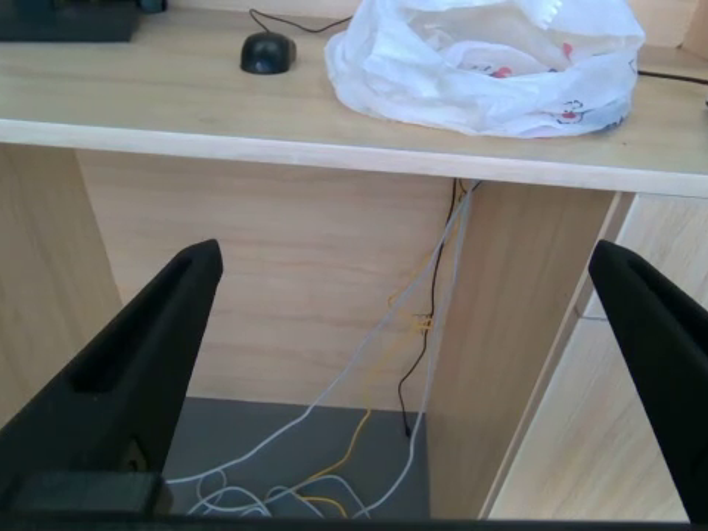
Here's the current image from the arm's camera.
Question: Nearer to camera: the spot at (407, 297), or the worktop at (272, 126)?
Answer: worktop at (272, 126)

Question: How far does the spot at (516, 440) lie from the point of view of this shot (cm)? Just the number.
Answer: 60.2

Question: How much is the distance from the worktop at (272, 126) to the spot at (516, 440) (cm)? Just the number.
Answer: 47.9

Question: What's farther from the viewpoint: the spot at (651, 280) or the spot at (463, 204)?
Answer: spot at (463, 204)

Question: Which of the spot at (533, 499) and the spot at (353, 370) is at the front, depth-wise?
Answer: spot at (533, 499)

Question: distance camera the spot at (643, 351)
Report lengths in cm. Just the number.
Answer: 10.6

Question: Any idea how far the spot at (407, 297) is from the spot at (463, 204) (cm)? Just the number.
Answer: 26.9

